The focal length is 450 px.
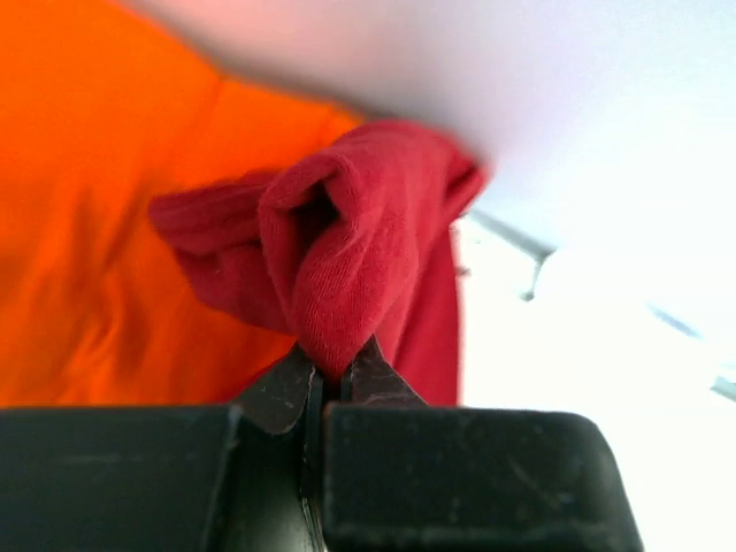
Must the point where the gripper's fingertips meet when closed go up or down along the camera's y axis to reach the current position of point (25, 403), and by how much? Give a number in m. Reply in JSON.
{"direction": "down", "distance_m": 0.035}

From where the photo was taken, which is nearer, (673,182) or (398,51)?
(398,51)

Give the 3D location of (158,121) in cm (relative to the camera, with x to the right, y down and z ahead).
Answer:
(-10.0, -7.9, 22.2)

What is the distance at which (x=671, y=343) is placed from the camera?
49.6 cm

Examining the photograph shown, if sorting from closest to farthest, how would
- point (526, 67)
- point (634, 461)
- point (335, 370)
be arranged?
point (335, 370) → point (526, 67) → point (634, 461)

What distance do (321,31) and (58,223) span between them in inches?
5.72

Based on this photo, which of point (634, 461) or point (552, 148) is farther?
point (634, 461)

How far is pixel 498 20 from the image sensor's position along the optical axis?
17.5 centimetres

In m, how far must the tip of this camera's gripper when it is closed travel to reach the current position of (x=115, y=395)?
0.122

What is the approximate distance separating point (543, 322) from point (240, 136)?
11.42 inches

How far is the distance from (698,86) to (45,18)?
28.5cm

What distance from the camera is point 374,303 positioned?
0.113 m

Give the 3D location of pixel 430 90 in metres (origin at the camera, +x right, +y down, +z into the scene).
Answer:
(0.036, -0.096, 0.227)

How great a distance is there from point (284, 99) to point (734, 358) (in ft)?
2.023

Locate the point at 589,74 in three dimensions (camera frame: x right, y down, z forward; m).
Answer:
(0.097, -0.087, 0.188)

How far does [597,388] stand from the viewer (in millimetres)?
421

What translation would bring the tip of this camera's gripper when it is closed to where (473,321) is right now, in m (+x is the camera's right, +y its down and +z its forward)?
(0.093, 0.015, 0.199)

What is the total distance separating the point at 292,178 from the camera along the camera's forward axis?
0.368 ft

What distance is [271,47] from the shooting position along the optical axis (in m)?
0.226

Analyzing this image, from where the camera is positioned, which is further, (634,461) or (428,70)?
(634,461)

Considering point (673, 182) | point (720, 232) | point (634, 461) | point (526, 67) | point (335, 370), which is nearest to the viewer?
point (335, 370)

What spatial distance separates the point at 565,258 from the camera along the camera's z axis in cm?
40.8

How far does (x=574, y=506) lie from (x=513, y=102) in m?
0.224

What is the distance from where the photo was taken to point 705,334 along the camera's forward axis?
20.04 inches

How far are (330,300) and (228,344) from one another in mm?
140

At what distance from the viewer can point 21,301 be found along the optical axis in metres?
0.186

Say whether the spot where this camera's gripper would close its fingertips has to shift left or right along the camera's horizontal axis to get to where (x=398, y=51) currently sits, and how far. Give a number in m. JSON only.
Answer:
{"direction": "right", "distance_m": 0.023}
